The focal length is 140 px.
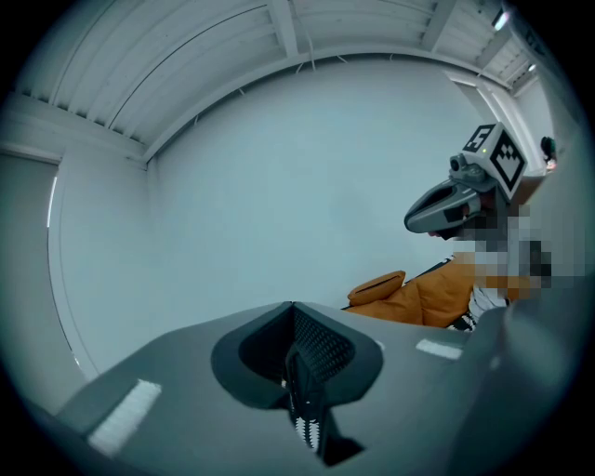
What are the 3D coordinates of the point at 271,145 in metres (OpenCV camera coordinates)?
(-0.195, -0.708, 0.972)

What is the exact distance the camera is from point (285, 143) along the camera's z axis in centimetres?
95.7

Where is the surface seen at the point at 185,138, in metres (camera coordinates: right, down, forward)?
(-1.223, -1.081, 1.106)

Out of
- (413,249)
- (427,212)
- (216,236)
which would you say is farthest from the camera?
(216,236)

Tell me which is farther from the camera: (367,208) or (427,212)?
(367,208)

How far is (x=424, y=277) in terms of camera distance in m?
0.67

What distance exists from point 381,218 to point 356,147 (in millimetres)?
555

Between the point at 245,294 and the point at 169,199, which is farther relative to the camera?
the point at 169,199

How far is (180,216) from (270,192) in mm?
908

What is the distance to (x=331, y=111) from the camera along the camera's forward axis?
2.985ft

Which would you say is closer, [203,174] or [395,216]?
[395,216]

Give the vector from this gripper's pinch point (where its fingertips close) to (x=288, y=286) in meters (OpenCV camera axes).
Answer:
(-0.066, 0.299, 0.831)

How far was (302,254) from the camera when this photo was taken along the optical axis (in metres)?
0.93

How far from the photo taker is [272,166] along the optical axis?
968 mm

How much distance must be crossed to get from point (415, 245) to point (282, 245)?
946 millimetres

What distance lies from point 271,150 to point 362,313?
4.169 ft

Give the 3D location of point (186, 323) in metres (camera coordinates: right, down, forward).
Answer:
(-1.128, 0.888, 1.076)

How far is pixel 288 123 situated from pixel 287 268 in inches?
44.82

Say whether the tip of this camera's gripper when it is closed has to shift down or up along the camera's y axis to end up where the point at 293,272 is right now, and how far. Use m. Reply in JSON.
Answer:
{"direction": "down", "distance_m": 0.197}

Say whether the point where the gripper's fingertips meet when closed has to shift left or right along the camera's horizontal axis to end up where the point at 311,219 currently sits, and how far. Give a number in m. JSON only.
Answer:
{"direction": "right", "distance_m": 0.092}

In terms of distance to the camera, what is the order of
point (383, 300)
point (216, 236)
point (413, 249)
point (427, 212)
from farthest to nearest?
point (216, 236), point (413, 249), point (383, 300), point (427, 212)

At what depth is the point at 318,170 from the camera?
0.92 m

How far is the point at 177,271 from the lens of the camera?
1086mm

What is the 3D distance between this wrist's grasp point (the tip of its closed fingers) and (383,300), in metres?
0.84

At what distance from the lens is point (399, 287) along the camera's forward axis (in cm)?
70.9

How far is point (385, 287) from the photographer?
0.71 m

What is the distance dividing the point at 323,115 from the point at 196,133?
4.180 feet
